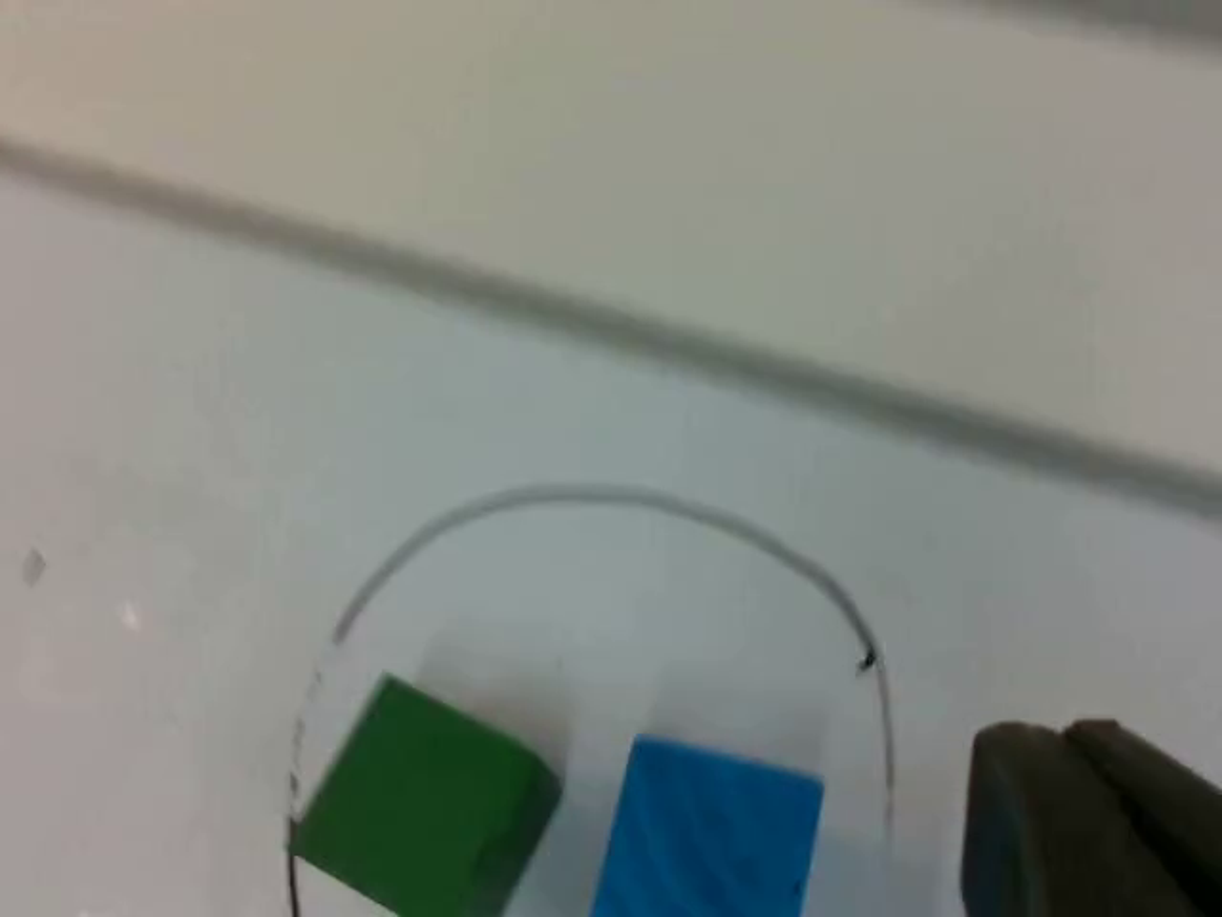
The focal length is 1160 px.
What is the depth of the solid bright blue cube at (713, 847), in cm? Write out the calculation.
Real span ≈ 4.7 cm
Edge pixels: (615, 824), (808, 869)
Span in the image = √((808 - 615)² + (869 - 824)²) = 198 px
Distance from the camera = focal length × real span / span in the image = 1160 × 4.7 / 198 = 27.5 cm
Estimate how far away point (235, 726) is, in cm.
36.1
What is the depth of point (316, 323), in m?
0.41
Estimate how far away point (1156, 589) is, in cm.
35.0
